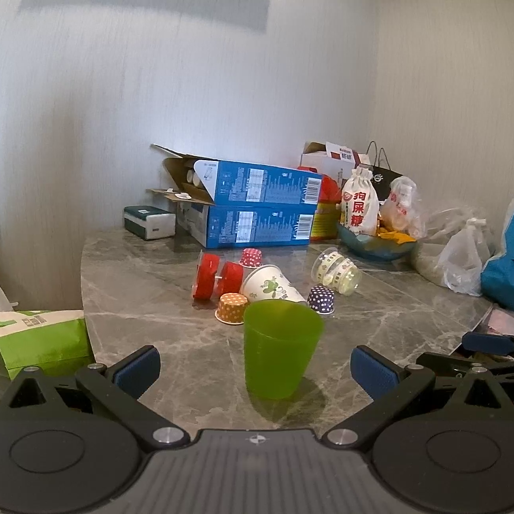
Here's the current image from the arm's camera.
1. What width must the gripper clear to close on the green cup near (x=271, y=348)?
The width of the green cup near (x=271, y=348) is 2.5 inches.
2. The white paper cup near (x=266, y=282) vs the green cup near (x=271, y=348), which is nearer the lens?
The nearer to the camera, of the white paper cup near (x=266, y=282) and the green cup near (x=271, y=348), is the green cup.
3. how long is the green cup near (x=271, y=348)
Along its longest axis, the green cup near (x=271, y=348) measures 3.8 inches.
